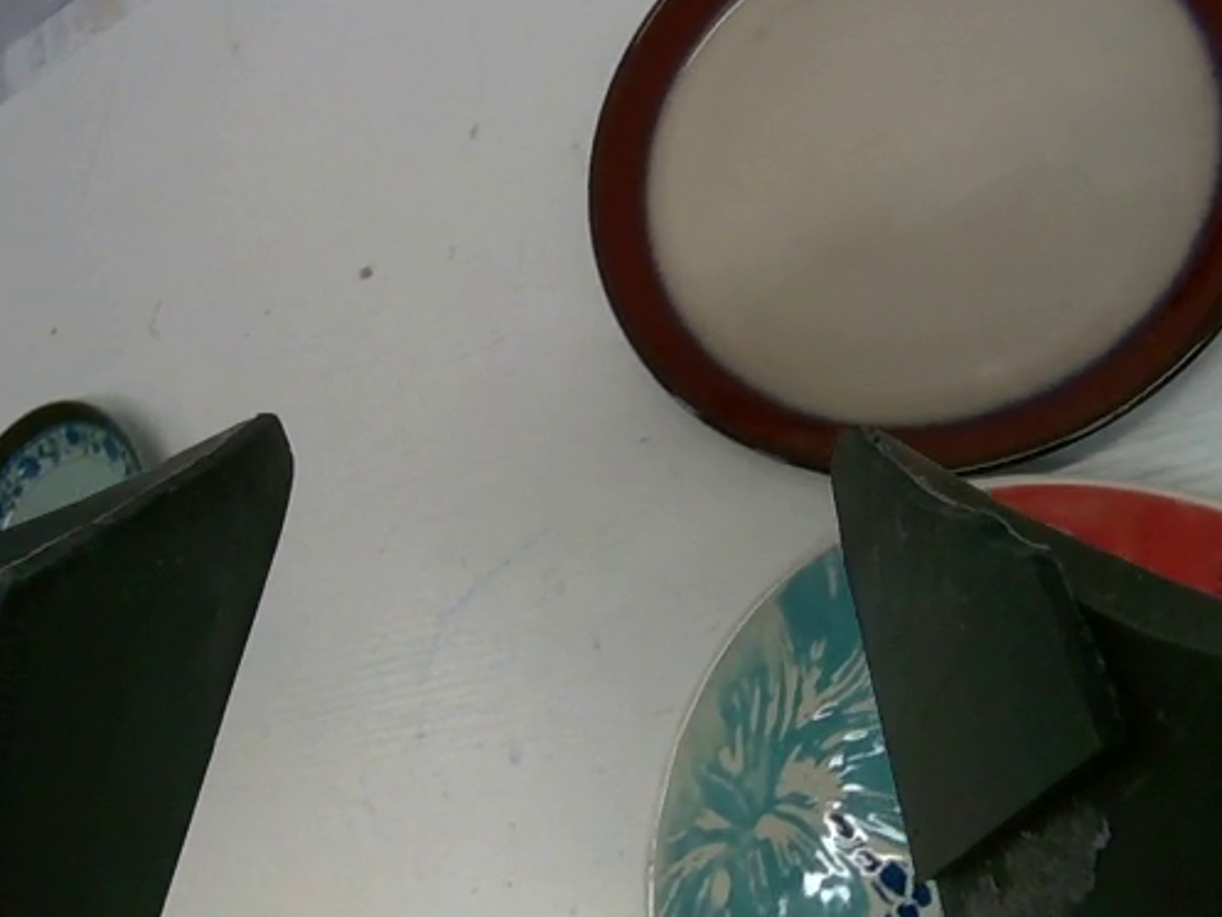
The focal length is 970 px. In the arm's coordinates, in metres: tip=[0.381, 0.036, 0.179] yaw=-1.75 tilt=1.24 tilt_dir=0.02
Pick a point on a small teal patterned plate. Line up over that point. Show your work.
Small teal patterned plate: at (780, 824)
Going straight down, the gripper lands at: (842, 543)
Gap right in the picture ≈ -0.018 m
Gap up in the picture ≈ -0.075 m
Picture right, in the arm's axes = (cos(yaw), sin(yaw)) = (cos(-1.75), sin(-1.75)) = (-0.178, -0.984)
Picture up, in the arm's axes = (-sin(yaw), cos(yaw)) = (0.984, -0.178)
Move = gap right × picture right + gap up × picture up = -0.018 × (-0.178, -0.984) + (-0.075) × (0.984, -0.178) = (-0.071, 0.031) m
New position = tip + move = (0.381, 0.036) + (-0.071, 0.031) = (0.310, 0.067) m
Length of the move = √((-0.071)² + 0.031²) = 0.077 m
Lined up already (within 0.02 m)? 0.077 ≥ 0.02, so no
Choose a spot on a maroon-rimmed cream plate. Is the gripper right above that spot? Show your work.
Maroon-rimmed cream plate: at (950, 143)
Going straight down, the gripper lands at: (842, 543)
Gap right in the picture ≈ 0.042 m
Gap up in the picture ≈ 0.119 m
Picture right, in the arm's axes = (cos(yaw), sin(yaw)) = (cos(-1.75), sin(-1.75)) = (-0.178, -0.984)
Picture up, in the arm's axes = (-sin(yaw), cos(yaw)) = (0.984, -0.178)
Move = gap right × picture right + gap up × picture up = 0.042 × (-0.178, -0.984) + 0.119 × (0.984, -0.178) = (0.110, -0.063) m
New position = tip + move = (0.381, 0.036) + (0.110, -0.063) = (0.491, -0.027) m
Length of the move = √(0.110² + (-0.063)²) = 0.127 m
Lined up (within 0.02 m)? 0.127 ≥ 0.02, so no
